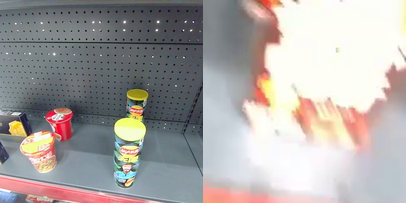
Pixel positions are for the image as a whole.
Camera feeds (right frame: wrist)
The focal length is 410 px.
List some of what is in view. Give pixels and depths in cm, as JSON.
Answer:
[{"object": "blurred brown cookie box", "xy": [337, 36], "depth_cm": 25.0}]

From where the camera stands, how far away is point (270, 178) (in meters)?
0.283

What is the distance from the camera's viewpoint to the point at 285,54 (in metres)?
0.259

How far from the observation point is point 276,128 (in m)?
0.312

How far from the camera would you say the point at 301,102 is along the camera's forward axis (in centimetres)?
29.2

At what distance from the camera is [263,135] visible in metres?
0.305

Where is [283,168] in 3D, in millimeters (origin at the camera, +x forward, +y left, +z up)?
(291, 15, -46)

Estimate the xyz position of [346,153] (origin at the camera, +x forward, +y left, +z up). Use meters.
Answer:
(0.315, -0.030, -0.037)

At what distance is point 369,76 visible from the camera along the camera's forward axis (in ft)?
0.904

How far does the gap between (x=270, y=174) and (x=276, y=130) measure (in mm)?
38

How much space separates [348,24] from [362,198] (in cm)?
12.3

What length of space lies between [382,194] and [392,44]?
10.9cm

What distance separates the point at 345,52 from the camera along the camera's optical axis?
0.847 feet

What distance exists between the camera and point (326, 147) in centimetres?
31.4

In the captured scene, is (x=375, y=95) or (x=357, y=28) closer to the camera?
(x=357, y=28)

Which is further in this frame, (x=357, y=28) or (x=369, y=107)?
(x=369, y=107)

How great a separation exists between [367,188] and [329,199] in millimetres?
32

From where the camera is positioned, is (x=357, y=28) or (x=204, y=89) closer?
(x=357, y=28)
